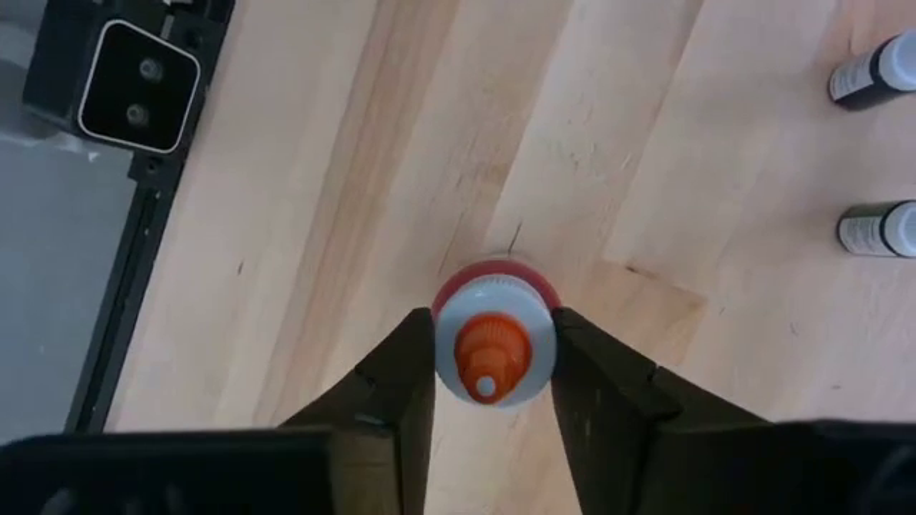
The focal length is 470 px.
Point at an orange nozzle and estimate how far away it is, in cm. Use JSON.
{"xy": [491, 342], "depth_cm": 9.1}
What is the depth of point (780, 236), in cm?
17.4
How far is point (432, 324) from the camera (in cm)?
9.7
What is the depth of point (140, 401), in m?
0.22
